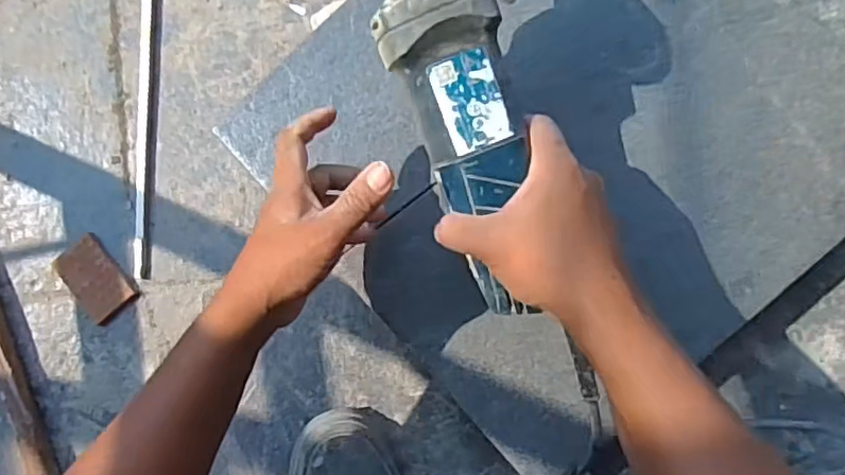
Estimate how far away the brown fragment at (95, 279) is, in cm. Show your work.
Edge pixels: (68, 248), (119, 312)
Physical size ≈ 8.0 cm
Size in the image = √((119 - 68)² + (312 - 248)²) = 82 px
Focal length ≈ 640 px
Distance = focal length · physical size / size in the image = 640 · 8.0 / 82 = 62.4 cm
